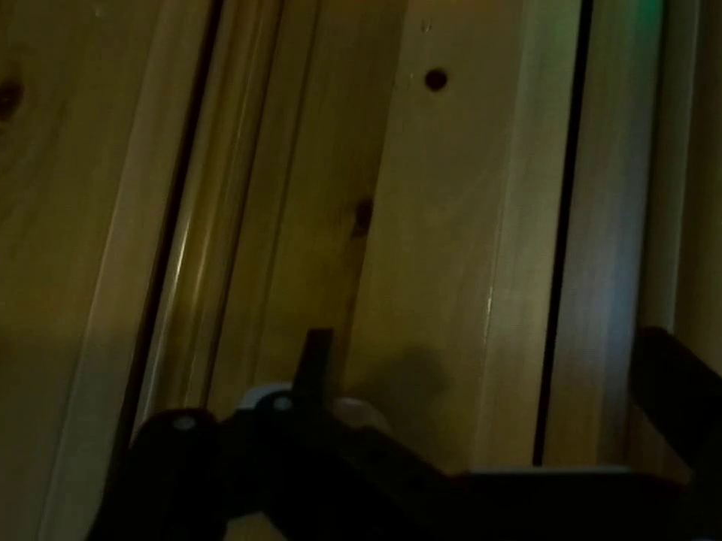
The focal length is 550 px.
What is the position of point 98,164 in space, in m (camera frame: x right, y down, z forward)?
(-0.133, -0.054, 0.287)

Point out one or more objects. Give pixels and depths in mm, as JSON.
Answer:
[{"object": "pale knob", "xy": [362, 411], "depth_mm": 230}]

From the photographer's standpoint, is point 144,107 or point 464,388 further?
point 144,107

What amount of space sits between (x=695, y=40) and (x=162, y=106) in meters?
0.247

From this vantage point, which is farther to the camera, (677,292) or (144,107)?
(144,107)

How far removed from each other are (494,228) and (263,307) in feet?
0.372

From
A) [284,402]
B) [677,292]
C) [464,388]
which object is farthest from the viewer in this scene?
[464,388]

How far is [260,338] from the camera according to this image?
0.857ft

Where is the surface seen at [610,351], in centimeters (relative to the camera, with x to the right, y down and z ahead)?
(10.2, 3.3, 22.1)

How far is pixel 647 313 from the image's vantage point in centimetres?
21.7

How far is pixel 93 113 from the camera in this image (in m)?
0.293

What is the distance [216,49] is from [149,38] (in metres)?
0.041

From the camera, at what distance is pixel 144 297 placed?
270 mm

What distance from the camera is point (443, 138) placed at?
254mm

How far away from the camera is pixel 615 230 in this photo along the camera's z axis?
23.0cm

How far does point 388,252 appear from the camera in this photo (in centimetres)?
25.0

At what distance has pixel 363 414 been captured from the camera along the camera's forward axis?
0.230 meters

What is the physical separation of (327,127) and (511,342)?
0.135 m
